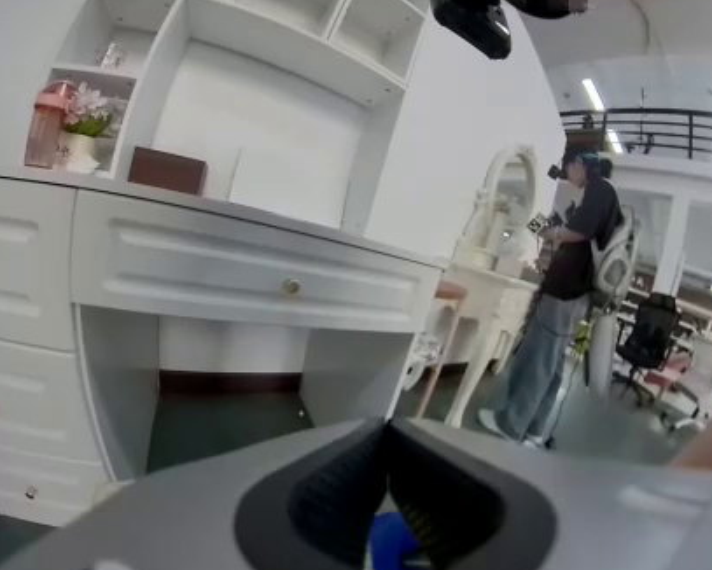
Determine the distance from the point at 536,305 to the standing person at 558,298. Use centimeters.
14 centimeters
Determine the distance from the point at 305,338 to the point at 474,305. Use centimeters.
76 centimeters
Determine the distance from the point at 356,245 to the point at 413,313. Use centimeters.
20 centimeters
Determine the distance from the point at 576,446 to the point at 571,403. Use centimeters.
68 centimeters
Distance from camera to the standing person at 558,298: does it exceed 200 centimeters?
no
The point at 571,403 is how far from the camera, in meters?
1.63 meters
